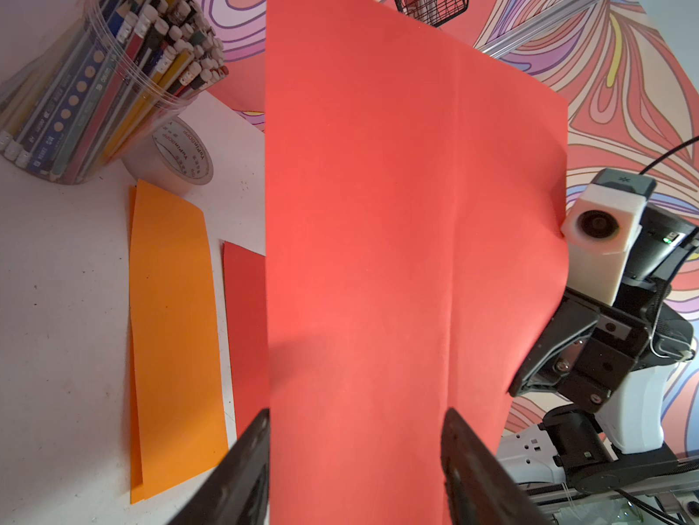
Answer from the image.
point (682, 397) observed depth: 24.7in
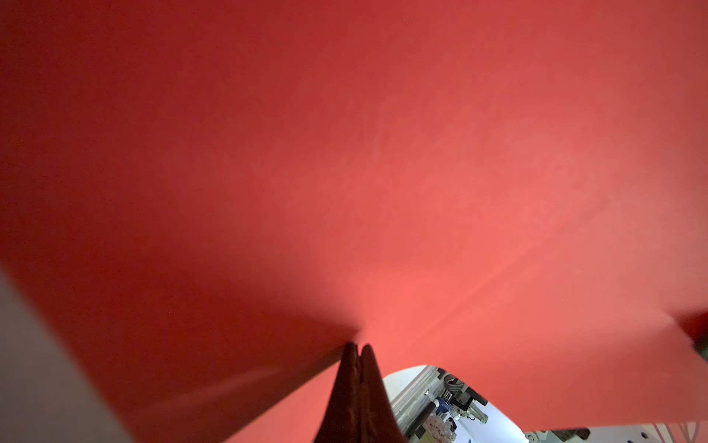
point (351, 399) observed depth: 2.6in
